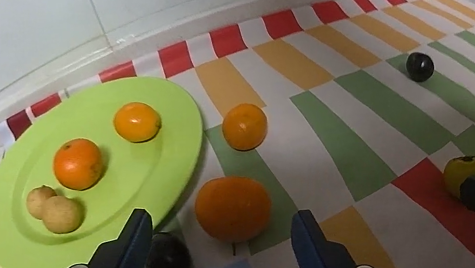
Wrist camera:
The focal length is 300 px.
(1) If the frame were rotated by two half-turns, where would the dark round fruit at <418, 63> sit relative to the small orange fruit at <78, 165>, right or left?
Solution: Right.
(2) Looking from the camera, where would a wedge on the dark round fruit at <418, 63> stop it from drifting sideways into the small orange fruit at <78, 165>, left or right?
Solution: Left.
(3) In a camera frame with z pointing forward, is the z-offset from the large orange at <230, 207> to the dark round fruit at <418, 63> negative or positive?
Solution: Positive.
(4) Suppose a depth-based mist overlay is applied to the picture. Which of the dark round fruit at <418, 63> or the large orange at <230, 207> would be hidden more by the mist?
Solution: The dark round fruit.
